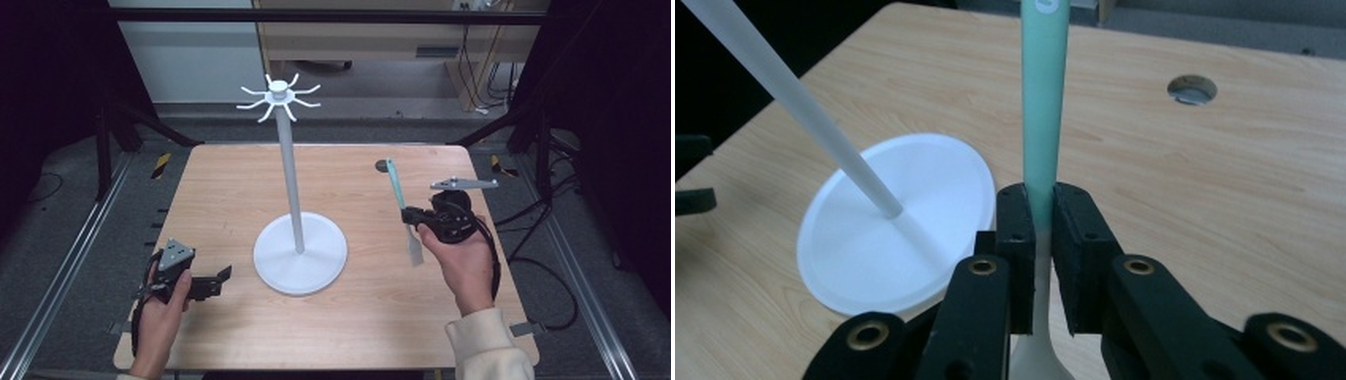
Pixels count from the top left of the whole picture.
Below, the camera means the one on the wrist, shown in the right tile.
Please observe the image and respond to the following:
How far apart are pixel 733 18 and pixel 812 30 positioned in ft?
5.197

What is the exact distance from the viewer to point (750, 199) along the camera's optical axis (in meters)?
0.406

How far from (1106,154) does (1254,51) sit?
222 millimetres

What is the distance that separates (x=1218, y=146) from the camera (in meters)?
0.324

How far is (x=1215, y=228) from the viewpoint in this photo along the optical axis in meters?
0.280

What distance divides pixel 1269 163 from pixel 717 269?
0.548 meters

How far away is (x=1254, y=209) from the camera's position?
28.2 cm

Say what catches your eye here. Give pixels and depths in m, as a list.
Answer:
- green-handled spatula (1044,119): 0.087 m
- white stand (900,233): 0.324 m

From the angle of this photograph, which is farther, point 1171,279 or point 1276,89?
point 1276,89

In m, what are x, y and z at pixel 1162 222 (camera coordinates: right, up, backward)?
(0.131, -0.027, -0.291)

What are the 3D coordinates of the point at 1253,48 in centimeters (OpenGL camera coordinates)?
(84.9, 49.5, -118.3)

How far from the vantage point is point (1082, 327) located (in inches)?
3.18

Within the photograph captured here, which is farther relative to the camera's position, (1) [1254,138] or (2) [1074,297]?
(1) [1254,138]

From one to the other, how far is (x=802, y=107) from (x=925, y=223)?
150 millimetres

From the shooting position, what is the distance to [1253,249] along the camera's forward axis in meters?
0.265

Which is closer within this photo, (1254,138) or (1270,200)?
(1270,200)

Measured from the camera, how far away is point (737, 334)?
1.009 feet

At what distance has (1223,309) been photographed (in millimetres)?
245
